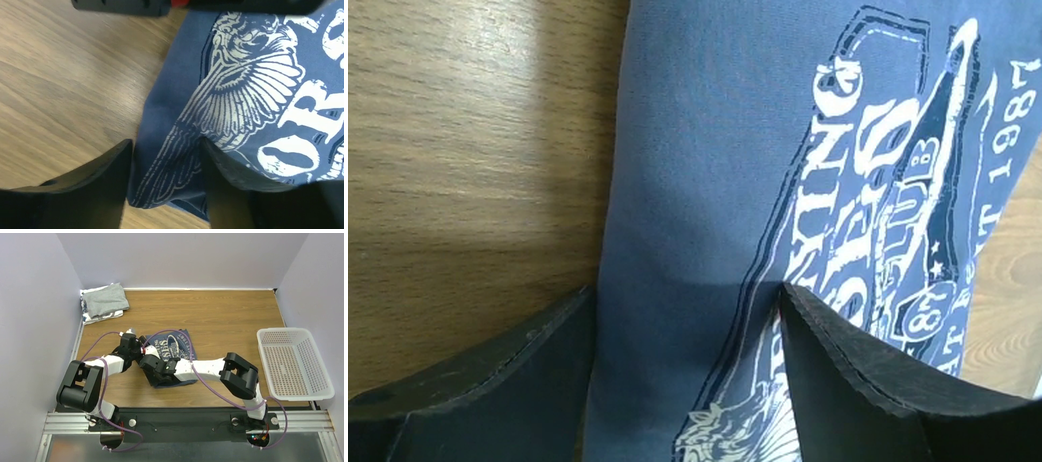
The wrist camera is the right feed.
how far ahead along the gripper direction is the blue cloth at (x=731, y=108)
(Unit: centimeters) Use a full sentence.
In the pointing direction, the distance still to close between the jaws and the blue cloth at (x=731, y=108) is 2.1 centimeters.

